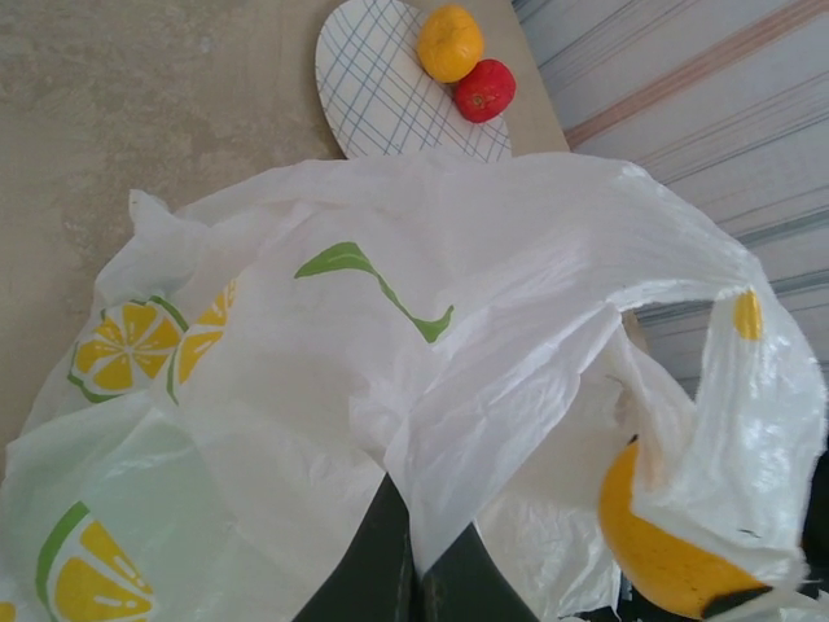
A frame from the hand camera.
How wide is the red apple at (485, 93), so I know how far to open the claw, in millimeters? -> 65mm
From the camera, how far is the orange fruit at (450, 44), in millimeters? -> 492mm
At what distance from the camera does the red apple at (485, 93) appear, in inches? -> 20.4in
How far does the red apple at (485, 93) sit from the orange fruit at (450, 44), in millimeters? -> 59mm
